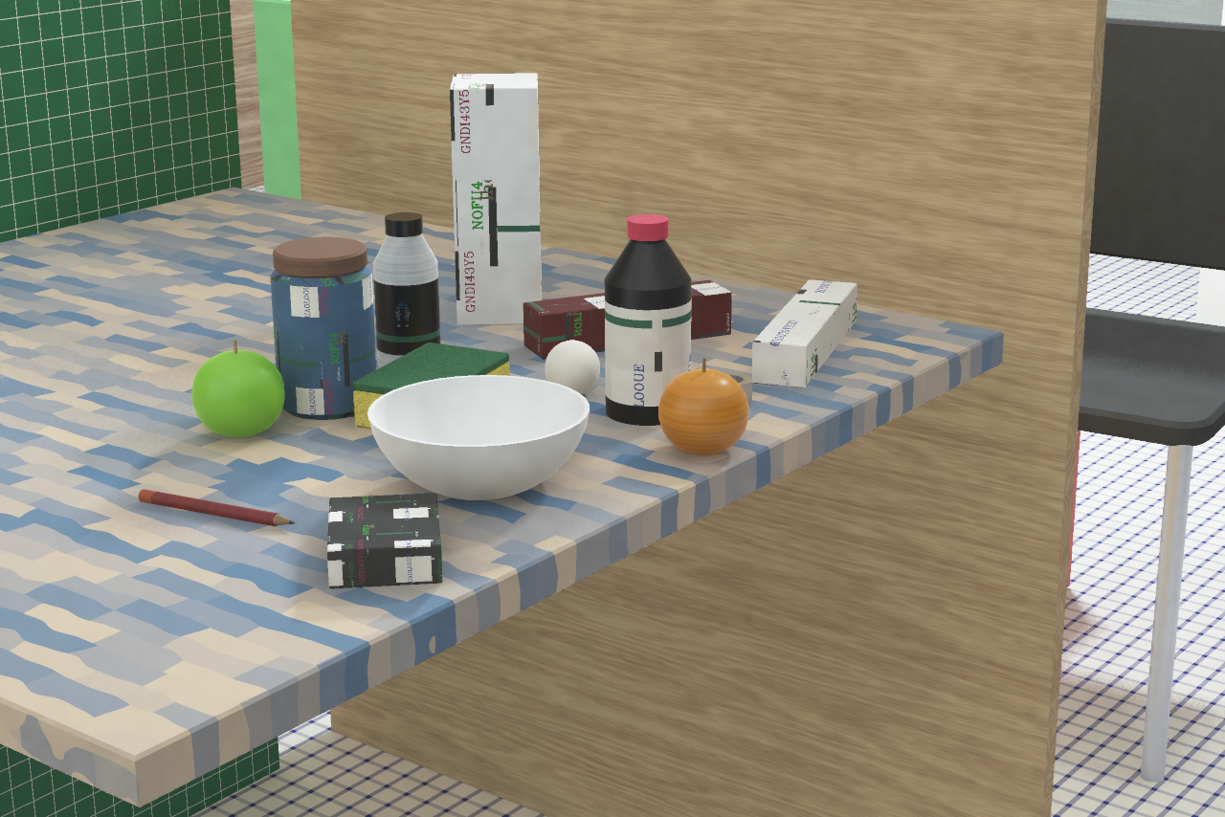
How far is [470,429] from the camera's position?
57.86 inches

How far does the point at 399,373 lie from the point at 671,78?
2.062 ft

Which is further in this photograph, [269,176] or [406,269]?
[269,176]

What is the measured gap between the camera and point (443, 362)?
1.570 meters

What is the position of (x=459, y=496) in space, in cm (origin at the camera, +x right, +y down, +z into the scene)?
(-10.1, 5.8, 137.7)

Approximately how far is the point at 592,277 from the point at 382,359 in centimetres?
32.5

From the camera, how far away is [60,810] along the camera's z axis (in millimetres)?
2282

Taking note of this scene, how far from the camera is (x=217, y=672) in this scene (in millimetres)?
1147

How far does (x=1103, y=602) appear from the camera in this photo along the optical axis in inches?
118.42

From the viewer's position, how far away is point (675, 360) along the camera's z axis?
1.525 meters

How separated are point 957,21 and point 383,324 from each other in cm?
59.4

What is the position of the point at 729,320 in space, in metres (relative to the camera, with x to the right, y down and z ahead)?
(0.099, -0.074, 1.750)

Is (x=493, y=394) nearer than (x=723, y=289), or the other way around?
(x=493, y=394)

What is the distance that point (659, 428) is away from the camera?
1.529 metres

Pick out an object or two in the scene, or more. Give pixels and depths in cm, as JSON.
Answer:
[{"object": "pen", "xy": [212, 508], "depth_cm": 136.5}, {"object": "jar", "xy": [322, 323], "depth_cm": 152.2}]

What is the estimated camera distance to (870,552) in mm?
2053

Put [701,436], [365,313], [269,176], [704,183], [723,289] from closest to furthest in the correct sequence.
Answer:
[701,436]
[365,313]
[723,289]
[704,183]
[269,176]

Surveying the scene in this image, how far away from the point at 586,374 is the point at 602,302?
14.5 centimetres
